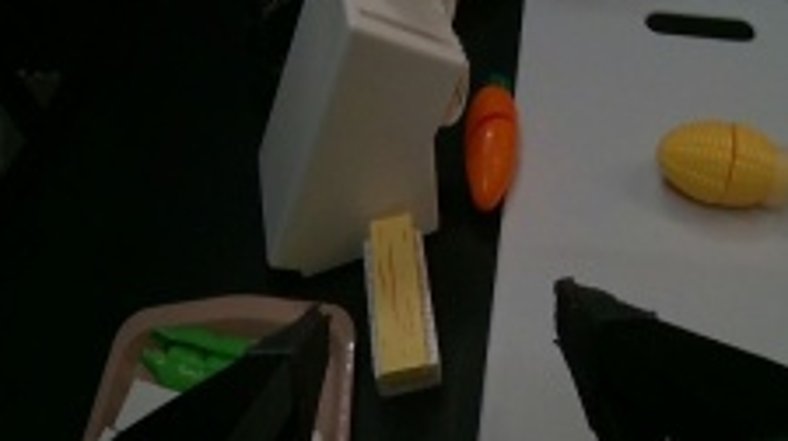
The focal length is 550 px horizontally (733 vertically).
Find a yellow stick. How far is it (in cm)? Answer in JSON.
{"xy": [401, 299], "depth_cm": 30.1}
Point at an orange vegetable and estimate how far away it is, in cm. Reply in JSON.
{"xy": [492, 141], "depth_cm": 35.0}
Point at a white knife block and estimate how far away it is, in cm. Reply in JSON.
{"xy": [348, 96], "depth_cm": 26.6}
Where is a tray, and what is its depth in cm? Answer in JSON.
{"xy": [341, 397], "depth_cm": 30.0}
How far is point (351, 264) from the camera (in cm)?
34.8
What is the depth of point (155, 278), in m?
0.355
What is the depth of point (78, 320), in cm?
34.6
